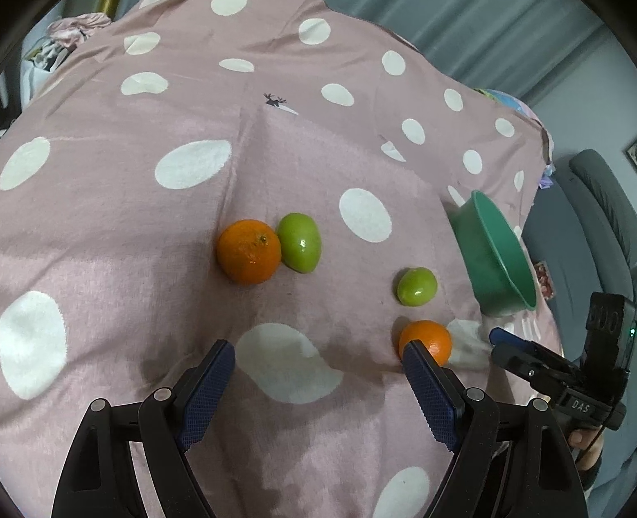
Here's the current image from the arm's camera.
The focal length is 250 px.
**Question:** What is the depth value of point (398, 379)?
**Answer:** about 6.1 inches

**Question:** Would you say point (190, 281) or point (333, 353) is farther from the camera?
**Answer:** point (333, 353)

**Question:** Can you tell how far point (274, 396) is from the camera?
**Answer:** about 4.6 inches

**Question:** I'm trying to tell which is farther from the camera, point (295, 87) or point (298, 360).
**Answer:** point (295, 87)

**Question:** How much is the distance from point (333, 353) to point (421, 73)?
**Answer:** about 26.5 inches

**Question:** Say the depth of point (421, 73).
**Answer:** about 18.7 inches

